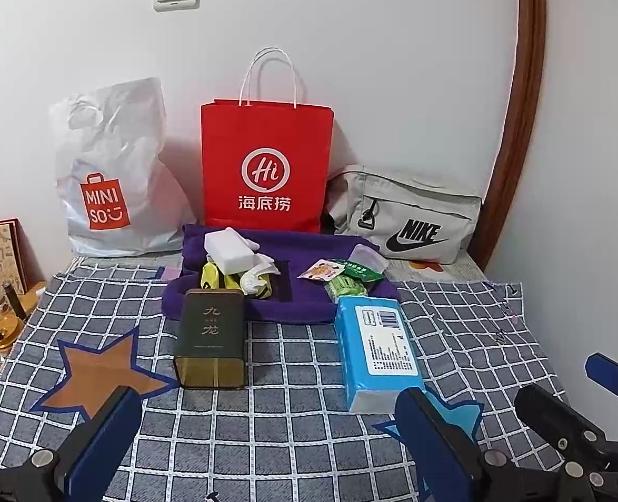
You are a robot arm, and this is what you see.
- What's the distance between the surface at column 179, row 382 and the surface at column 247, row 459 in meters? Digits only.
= 0.126
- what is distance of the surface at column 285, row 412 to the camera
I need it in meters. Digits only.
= 0.339
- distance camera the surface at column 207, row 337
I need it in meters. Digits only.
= 0.340
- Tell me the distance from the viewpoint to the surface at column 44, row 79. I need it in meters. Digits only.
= 0.463
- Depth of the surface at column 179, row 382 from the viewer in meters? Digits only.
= 0.339
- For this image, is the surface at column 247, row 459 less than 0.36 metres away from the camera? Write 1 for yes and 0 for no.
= 1
